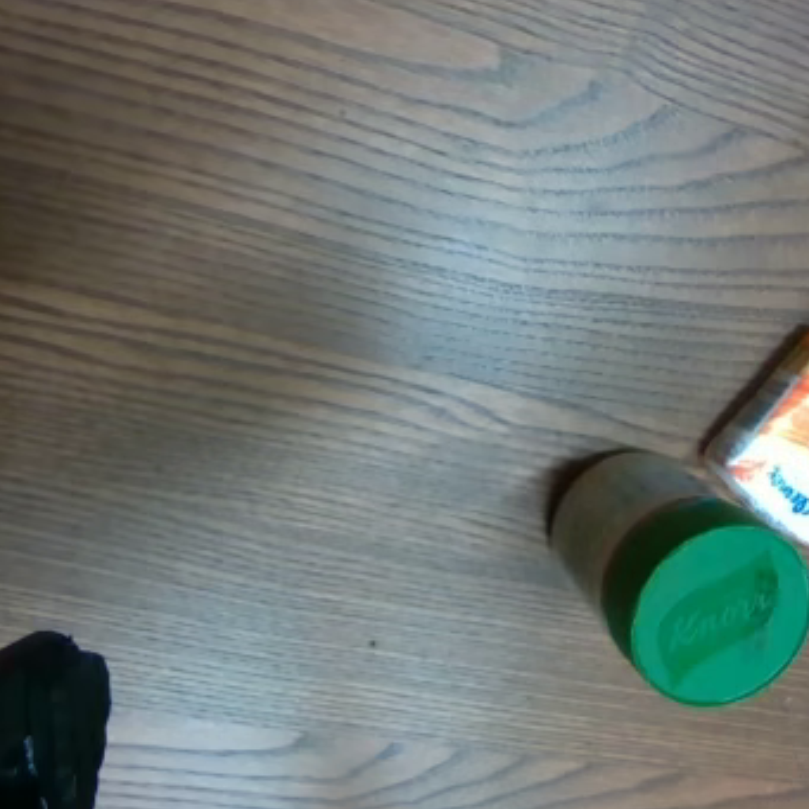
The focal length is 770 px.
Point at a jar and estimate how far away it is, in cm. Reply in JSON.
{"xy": [691, 575], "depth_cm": 24.4}
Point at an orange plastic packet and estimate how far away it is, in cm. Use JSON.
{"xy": [800, 451], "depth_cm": 30.7}
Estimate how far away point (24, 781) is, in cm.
8.5
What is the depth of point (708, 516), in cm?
24.9
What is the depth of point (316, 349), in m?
0.290
